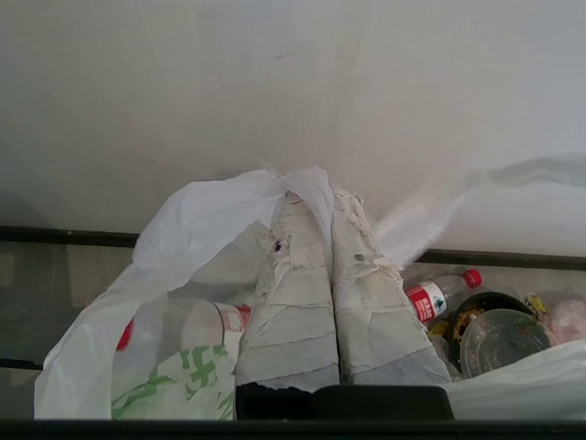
Where in the image do you see a red-capped bottle, and how far from the camera (in cm)? Return JSON. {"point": [437, 296], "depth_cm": 67.4}
Kindly provide the distance between the point at (366, 75) and the point at (1, 291). In cm, please. Return JSON. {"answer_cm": 71.8}
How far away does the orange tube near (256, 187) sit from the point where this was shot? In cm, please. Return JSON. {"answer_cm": null}
At which pixel can you see a black round tub, and how far away, in cm? Return JSON. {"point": [495, 300], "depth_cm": 67.7}
Which is more close to camera, the point at (126, 247) or the point at (13, 55)? Return JSON. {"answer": "point at (13, 55)"}
